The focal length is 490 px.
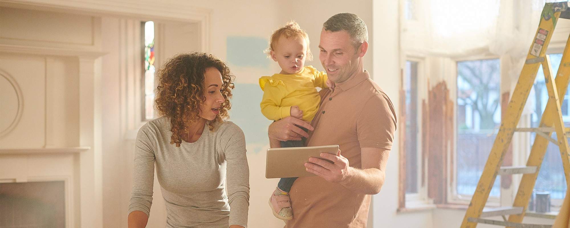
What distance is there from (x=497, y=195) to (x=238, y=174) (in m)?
2.98

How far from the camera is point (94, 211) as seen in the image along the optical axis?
489 centimetres

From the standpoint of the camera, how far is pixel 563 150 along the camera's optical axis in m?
2.43

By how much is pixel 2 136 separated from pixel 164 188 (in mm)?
3336

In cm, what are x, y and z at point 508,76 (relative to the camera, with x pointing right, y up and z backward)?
(177, 30, -388)

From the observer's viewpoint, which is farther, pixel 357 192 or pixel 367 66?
pixel 367 66

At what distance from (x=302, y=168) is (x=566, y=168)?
1.51m

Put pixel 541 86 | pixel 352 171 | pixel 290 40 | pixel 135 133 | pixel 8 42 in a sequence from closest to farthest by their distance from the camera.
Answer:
pixel 352 171 < pixel 290 40 < pixel 541 86 < pixel 8 42 < pixel 135 133

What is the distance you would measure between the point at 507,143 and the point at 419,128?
5.54 feet

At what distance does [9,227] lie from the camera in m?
4.68

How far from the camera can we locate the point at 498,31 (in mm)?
3775

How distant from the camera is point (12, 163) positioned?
4.54 meters

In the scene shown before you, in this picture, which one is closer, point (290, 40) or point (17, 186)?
point (290, 40)

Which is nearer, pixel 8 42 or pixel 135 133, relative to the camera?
pixel 8 42

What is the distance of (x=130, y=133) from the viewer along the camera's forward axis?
5.39 m

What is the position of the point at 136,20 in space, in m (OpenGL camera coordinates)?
(-1.72, 1.07, -5.63)

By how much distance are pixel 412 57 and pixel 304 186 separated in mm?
2642

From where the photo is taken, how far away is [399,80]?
404 cm

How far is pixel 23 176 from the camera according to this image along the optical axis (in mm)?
4582

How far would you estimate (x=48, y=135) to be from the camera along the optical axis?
4.74 meters

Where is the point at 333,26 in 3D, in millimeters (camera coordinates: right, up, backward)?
(186, 336, -1871)

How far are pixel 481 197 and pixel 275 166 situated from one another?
154cm

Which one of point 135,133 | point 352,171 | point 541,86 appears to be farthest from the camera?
point 135,133
